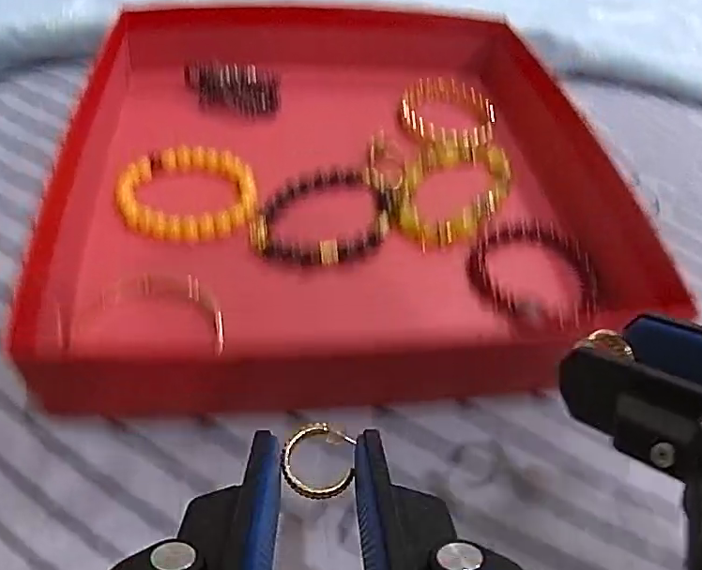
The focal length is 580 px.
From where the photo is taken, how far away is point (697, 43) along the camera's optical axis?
1.445 ft

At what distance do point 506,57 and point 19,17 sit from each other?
1.043ft

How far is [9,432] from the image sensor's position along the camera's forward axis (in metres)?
0.18

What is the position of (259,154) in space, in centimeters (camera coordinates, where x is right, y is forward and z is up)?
(-4.7, 29.1, 6.8)

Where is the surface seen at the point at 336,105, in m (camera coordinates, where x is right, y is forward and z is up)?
(-0.008, 0.327, 0.105)

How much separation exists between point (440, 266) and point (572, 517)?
0.12m

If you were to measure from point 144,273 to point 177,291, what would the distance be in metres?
0.02

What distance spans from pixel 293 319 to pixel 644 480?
157 mm

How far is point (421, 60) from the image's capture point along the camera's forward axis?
1.161 feet

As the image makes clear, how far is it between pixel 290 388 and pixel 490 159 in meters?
0.18

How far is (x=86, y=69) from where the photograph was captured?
331mm

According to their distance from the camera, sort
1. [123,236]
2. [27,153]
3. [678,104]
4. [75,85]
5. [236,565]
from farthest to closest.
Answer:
[678,104], [75,85], [27,153], [123,236], [236,565]

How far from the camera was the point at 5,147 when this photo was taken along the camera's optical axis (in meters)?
0.28

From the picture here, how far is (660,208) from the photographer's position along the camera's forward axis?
308 millimetres

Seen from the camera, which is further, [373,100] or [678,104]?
[678,104]

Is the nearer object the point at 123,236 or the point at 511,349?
the point at 511,349

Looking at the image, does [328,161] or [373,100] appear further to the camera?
[373,100]

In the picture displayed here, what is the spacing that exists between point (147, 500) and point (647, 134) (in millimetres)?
378

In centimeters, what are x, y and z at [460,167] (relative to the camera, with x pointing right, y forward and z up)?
(5.9, 30.4, 6.3)

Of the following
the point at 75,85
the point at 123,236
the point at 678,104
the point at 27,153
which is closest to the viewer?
the point at 123,236

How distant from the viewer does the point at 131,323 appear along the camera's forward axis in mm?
216

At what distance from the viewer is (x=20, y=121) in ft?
0.96

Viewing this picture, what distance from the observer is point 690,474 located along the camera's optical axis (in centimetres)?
9.0
